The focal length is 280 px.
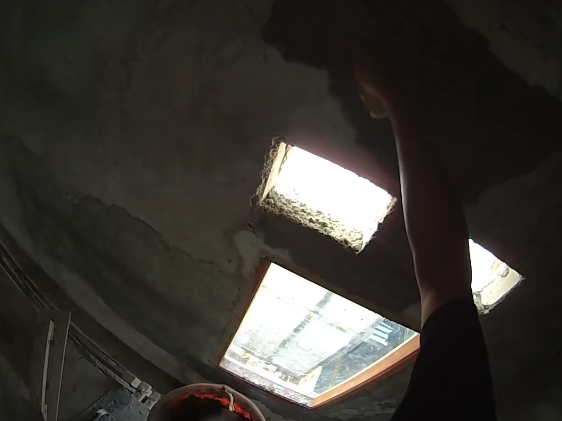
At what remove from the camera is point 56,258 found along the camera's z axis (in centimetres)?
175.1

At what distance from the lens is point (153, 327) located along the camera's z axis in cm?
157.1

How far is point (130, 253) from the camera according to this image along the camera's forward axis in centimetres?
118.2

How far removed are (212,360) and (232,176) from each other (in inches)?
51.06

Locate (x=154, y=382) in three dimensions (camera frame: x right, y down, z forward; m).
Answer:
(-1.205, 1.706, 2.194)

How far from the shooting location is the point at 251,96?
616mm

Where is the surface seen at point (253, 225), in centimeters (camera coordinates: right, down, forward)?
(-8.3, 4.4, 84.5)

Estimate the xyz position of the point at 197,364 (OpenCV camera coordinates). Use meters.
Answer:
(-0.555, 1.066, 1.684)

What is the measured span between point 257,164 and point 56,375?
3.602 ft

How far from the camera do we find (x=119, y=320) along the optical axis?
1.773 metres

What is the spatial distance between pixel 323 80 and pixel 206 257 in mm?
736

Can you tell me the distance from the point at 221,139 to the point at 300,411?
5.885ft

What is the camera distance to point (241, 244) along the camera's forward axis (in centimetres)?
90.8

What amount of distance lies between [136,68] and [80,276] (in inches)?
67.96

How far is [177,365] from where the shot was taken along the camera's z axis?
1.883m

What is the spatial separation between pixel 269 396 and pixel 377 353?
84.9cm

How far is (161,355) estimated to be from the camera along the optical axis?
1.886 metres

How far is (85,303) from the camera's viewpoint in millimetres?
1988
